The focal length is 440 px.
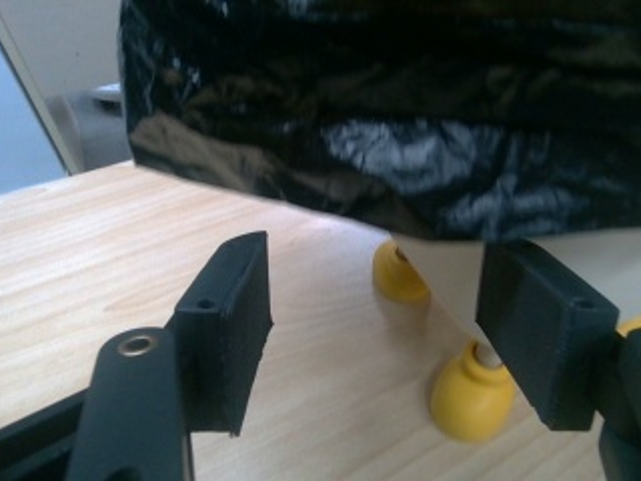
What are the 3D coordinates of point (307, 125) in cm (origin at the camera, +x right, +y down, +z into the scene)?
(-0.2, -2.1, 7.8)

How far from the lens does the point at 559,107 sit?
7.0cm

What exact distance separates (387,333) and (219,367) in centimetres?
18.8

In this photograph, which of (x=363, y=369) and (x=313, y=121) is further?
(x=363, y=369)

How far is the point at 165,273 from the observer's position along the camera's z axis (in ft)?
0.977

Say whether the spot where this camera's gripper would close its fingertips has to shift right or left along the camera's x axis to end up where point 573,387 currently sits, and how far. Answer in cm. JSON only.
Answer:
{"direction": "right", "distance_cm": 3.1}

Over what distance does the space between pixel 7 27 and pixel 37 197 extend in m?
1.046

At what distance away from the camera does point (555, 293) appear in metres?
0.074

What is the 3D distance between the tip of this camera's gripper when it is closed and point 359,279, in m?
0.173

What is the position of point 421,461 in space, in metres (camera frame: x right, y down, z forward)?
(0.046, 0.101, 0.197)

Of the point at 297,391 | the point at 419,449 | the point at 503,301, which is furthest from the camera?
the point at 297,391

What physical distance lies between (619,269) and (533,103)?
83 mm

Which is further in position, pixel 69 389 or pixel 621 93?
pixel 69 389

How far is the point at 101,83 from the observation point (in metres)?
1.293

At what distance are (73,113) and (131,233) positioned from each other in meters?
1.709

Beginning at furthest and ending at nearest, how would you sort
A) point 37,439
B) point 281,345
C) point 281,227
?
point 281,227 > point 281,345 > point 37,439

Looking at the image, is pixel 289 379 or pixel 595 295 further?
pixel 289 379

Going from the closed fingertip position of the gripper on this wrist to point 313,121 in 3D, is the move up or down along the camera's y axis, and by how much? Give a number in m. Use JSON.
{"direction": "up", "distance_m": 0.029}

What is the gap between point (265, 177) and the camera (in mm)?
86

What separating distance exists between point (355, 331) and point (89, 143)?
1733 mm

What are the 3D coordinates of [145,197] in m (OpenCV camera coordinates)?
(-0.147, -0.036, 0.368)

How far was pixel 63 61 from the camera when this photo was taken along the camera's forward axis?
121.6 centimetres

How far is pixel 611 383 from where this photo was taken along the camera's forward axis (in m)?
0.066

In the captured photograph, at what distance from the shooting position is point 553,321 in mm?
73

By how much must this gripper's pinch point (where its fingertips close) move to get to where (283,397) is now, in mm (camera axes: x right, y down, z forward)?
(-32, 73, 111)

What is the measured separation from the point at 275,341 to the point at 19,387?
139mm

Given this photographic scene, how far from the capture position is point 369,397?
222 millimetres
